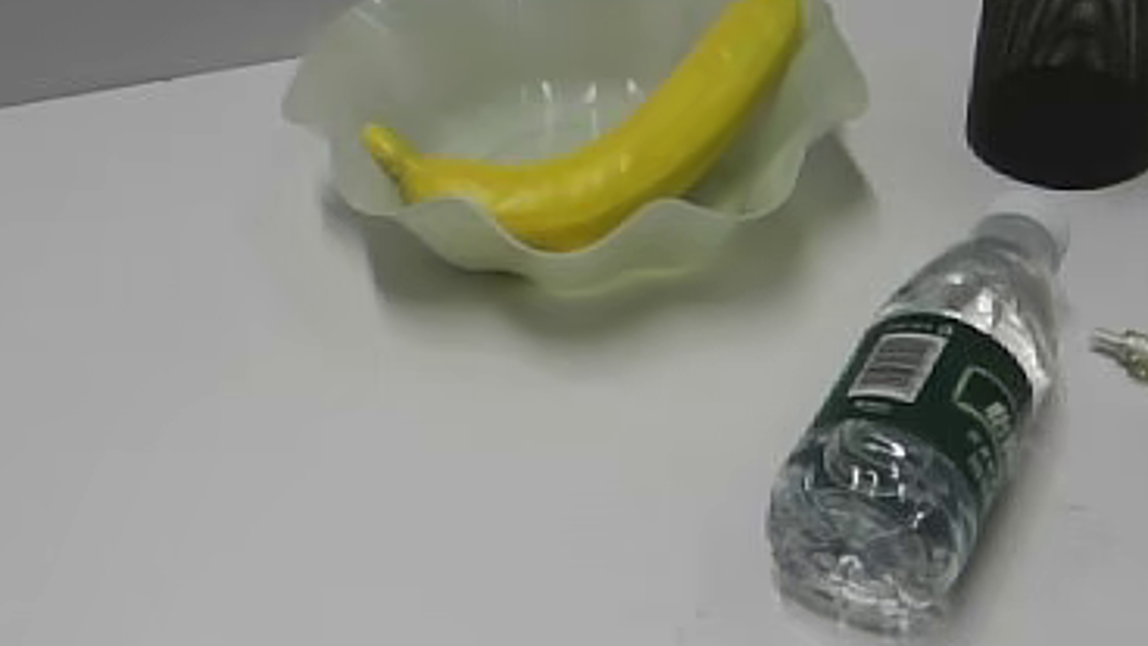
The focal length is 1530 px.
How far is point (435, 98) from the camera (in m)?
0.635
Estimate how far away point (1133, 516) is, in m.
0.478
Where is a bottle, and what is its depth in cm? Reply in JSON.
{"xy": [887, 491], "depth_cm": 41.9}
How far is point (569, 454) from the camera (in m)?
0.509
